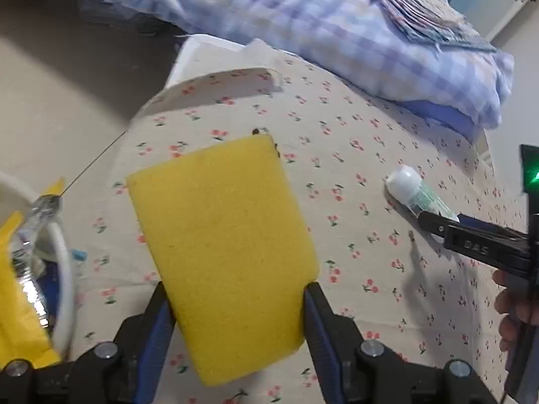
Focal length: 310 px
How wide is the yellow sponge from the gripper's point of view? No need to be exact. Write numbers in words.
Two inches.
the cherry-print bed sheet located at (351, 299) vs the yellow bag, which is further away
The cherry-print bed sheet.
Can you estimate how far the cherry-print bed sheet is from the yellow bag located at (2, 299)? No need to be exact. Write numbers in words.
Ten inches.
